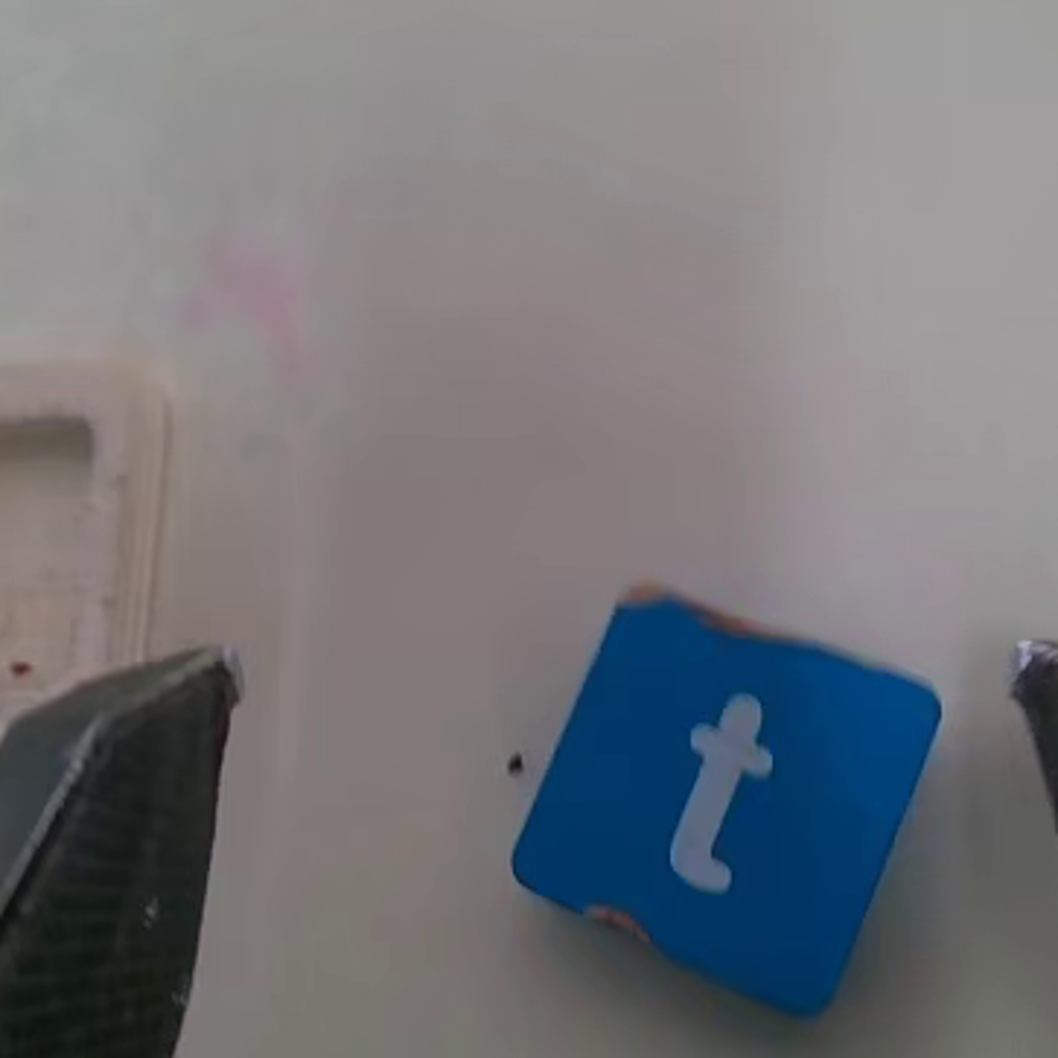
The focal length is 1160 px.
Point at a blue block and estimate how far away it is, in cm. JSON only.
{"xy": [733, 767], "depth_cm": 10.4}
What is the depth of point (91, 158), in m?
0.155
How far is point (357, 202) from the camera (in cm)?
14.4
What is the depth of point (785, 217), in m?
0.130
